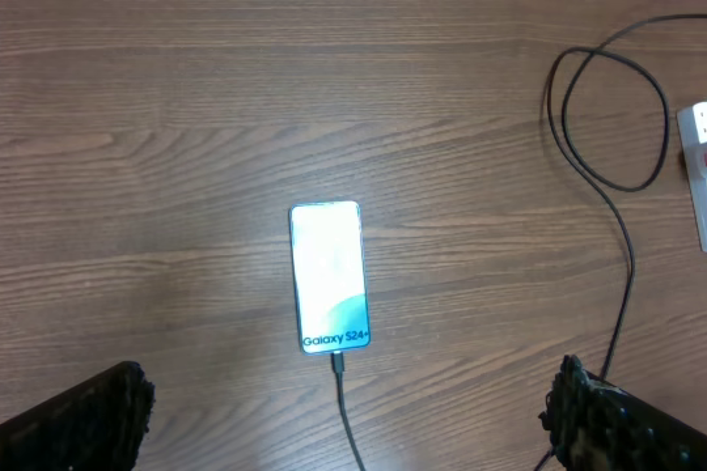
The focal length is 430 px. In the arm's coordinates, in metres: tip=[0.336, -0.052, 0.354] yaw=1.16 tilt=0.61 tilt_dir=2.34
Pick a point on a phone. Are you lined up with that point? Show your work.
Phone: at (326, 242)
Where the gripper would land if lowered vertically: (266, 301)
Offset right in the image: about 0.061 m
Offset up in the image: about 0.063 m
Image right, in the arm's axes = (cos(yaw), sin(yaw)) = (cos(1.16), sin(1.16)) = (0.399, 0.917)
Image up, in the arm's axes = (-sin(yaw), cos(yaw)) = (-0.917, 0.399)
Move = offset right * image right + offset up * image up = 0.061 * (0.399, 0.917) + 0.063 * (-0.917, 0.399) = (-0.033, 0.081) m
Goal = tip + move = (0.336, -0.052) + (-0.033, 0.081) = (0.303, 0.029) m
Length of the move = sqrt((-0.033)^2 + 0.081^2) = 0.087 m
Lined up (within 0.02 m)? 0.087 >= 0.02, so no
